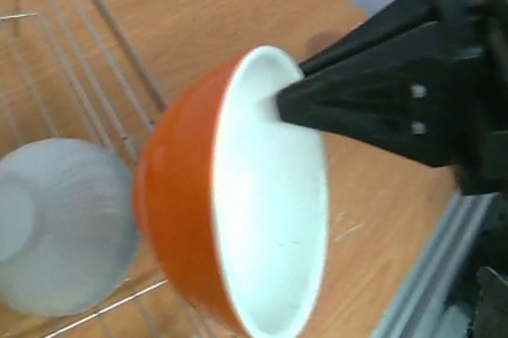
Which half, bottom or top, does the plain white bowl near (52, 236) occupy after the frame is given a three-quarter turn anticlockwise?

Top.

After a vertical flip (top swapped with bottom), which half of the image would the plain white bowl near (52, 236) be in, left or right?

Left.

